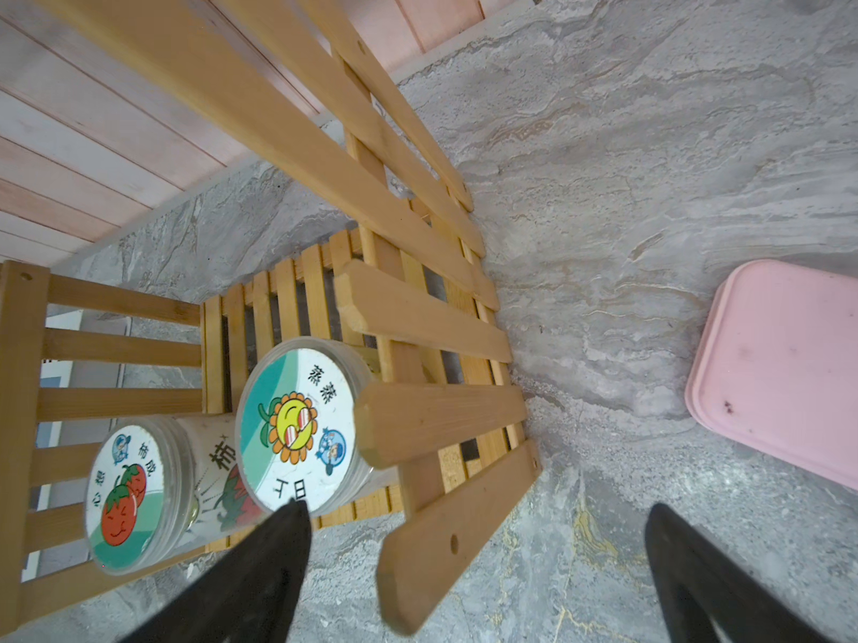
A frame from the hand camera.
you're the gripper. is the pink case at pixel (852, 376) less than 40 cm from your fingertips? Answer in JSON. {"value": true}
